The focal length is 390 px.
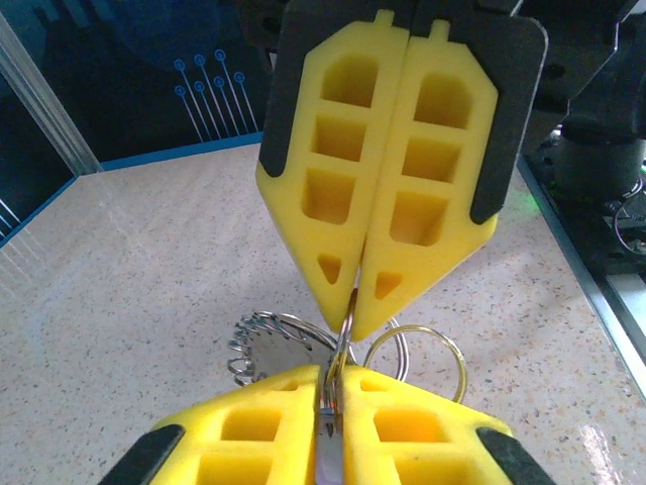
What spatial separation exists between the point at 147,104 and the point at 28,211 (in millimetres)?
272

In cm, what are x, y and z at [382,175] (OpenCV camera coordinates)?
(1.2, -1.3, 8.0)

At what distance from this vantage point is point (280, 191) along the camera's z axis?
0.274 feet

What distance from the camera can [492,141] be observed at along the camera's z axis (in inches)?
3.02

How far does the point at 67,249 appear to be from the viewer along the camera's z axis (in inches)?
20.35

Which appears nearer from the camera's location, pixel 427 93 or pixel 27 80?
pixel 427 93

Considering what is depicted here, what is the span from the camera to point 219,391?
0.29 m

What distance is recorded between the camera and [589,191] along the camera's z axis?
0.33 m

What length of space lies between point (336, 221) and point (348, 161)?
18 mm

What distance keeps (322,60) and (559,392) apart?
0.810ft

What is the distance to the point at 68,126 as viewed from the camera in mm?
715

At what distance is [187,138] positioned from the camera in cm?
72.4

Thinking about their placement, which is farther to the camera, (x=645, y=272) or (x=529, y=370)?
(x=645, y=272)

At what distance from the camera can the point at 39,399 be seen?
32.8 centimetres

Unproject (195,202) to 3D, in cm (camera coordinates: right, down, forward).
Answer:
(-17.3, -5.3, 53.1)

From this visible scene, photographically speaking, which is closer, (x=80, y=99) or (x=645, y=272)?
(x=645, y=272)

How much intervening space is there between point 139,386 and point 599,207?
409 mm
